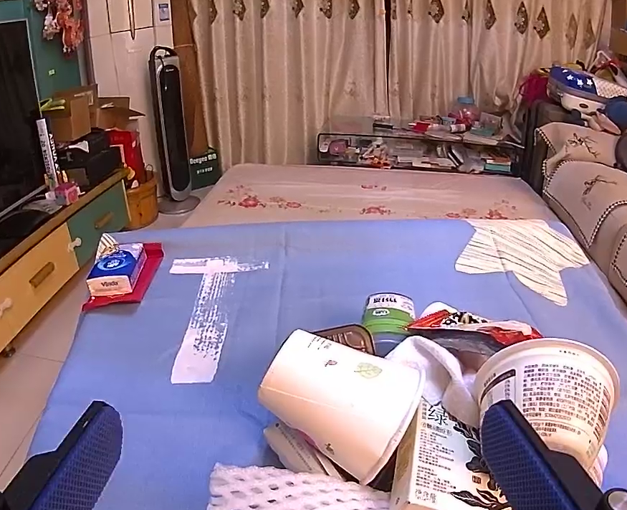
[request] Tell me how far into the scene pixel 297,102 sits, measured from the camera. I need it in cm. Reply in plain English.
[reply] Along the camera's viewing axis, pixel 297,102 is 281.8 centimetres out.
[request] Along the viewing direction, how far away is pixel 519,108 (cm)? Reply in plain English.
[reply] The distance from the camera to pixel 519,108 is 254.2 centimetres.
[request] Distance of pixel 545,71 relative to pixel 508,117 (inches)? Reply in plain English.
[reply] The distance from pixel 508,117 to pixel 545,71 is 16.7 inches.
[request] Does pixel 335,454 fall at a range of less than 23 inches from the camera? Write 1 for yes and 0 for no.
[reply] 1
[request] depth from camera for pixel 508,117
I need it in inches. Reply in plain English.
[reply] The camera is separated from pixel 508,117 by 103.8 inches.
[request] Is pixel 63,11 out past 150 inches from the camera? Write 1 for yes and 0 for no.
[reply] 0
